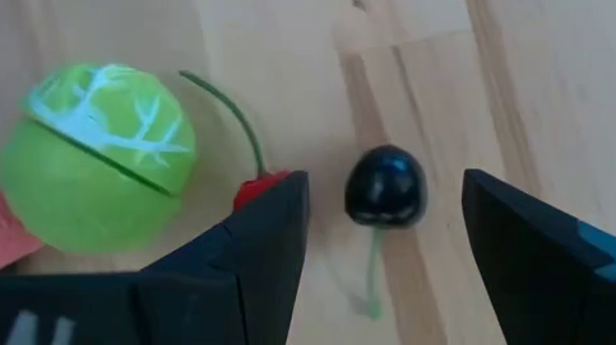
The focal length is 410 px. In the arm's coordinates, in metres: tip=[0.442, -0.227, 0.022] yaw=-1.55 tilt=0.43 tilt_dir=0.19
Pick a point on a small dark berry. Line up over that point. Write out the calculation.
Small dark berry: at (384, 189)
Where the gripper would land: (390, 183)
Offset right in the image ≈ -0.002 m
Offset up in the image ≈ -0.001 m
Image right, in the arm's axes = (cos(yaw), sin(yaw)) = (cos(-1.55), sin(-1.55)) = (0.021, -1.000)
Image up, in the arm's axes = (-sin(yaw), cos(yaw)) = (1.000, 0.021)
Move = offset right * image right + offset up * image up = -0.002 * (0.021, -1.000) + (-0.001) * (1.000, 0.021) = (-0.001, 0.002) m
New position = tip + move = (0.442, -0.227) + (-0.001, 0.002) = (0.441, -0.225) m
Distance to move = sqrt((-0.001)^2 + 0.002^2) = 0.002 m
Lined up before the move (within 0.02 m)? 0.002 < 0.02, so yes
